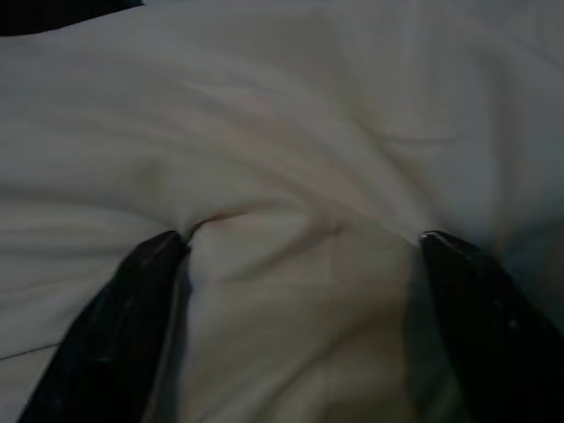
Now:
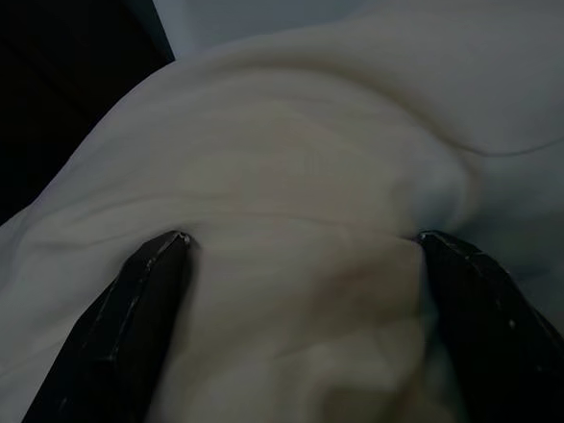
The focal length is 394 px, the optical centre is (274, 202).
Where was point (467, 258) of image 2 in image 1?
on the gripper
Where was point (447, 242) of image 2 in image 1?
on the gripper
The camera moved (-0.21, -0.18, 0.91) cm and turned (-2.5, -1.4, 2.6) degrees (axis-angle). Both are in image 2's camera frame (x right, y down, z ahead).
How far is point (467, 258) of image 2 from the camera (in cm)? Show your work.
Match in image 1: it moves with the camera, so can't triangulate
Depth by eye ≈ 8.7 cm
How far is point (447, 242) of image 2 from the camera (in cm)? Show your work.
Match in image 1: it moves with the camera, so can't triangulate
Depth by eye ≈ 9.4 cm
